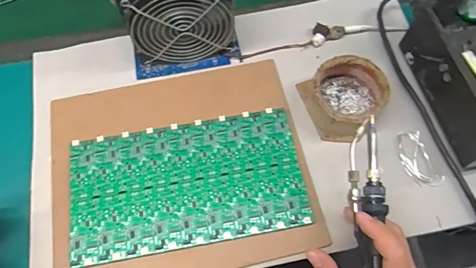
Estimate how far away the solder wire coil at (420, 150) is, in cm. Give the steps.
Opposite edges: (401, 132), (432, 186)
Actual size ≈ 6.9 cm
Size in pixels = sqrt((432 - 401)^2 + (186 - 132)^2) = 62 px
Focal length ≈ 370 px
Depth = focal length * actual size / size in pixels = 370 * 6.9 / 62 = 41.2 cm
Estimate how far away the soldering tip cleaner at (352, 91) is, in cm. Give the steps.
Opposite edges: (313, 123), (380, 68)
Actual size ≈ 10.1 cm
Size in pixels = sqrt((380 - 313)^2 + (123 - 68)^2) = 87 px
Depth = focal length * actual size / size in pixels = 370 * 10.1 / 87 = 43.0 cm
